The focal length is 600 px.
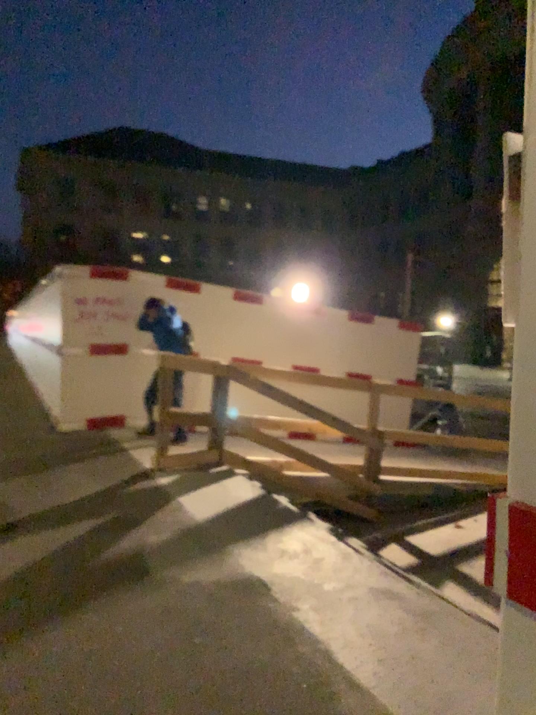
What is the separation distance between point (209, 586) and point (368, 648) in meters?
0.92

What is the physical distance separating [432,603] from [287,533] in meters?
1.12

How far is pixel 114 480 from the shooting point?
493cm

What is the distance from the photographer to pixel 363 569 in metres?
3.28

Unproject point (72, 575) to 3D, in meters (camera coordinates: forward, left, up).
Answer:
(3.22, 1.04, -1.21)

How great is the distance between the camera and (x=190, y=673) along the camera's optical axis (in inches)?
91.9

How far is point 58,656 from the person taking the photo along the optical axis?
8.10 feet

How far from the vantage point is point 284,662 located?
94.6 inches

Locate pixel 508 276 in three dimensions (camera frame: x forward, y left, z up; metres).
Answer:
(0.93, -0.37, 0.11)

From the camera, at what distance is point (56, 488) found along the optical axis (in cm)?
467

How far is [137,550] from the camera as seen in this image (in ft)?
11.7

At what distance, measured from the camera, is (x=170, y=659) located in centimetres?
243

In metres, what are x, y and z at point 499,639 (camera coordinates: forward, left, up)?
(0.91, -0.35, -0.44)

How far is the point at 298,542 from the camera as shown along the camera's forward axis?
3.65 meters
